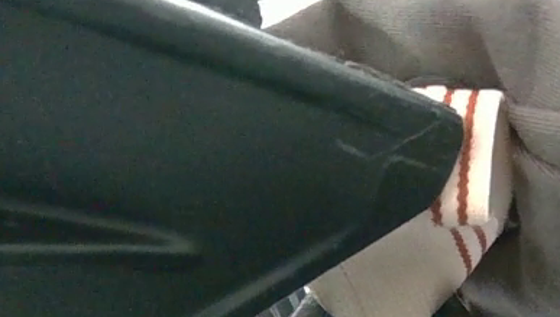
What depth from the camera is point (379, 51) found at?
110mm

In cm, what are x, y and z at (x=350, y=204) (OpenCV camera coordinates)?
(0.8, 0.5, 7.2)

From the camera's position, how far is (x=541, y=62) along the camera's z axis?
87mm

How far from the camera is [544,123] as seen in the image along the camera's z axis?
86 millimetres

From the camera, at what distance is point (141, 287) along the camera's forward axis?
0.068 metres

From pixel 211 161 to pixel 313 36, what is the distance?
5.1cm

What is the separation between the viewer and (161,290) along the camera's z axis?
69 millimetres

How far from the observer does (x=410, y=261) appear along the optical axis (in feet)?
0.323

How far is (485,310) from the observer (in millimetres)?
106

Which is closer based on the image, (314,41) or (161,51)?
(161,51)

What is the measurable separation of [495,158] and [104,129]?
52 millimetres

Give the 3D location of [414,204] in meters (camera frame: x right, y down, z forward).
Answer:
(0.016, 0.006, 0.075)

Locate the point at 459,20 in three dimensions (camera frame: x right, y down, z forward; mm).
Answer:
(29, -22, 100)

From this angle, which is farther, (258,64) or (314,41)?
(314,41)

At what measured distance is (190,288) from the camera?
0.231 feet

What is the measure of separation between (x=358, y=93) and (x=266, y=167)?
1.2 centimetres

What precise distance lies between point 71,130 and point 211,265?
20 mm

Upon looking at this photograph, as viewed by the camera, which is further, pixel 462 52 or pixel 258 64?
pixel 462 52

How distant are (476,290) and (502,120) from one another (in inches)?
1.36

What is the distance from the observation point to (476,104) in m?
0.087
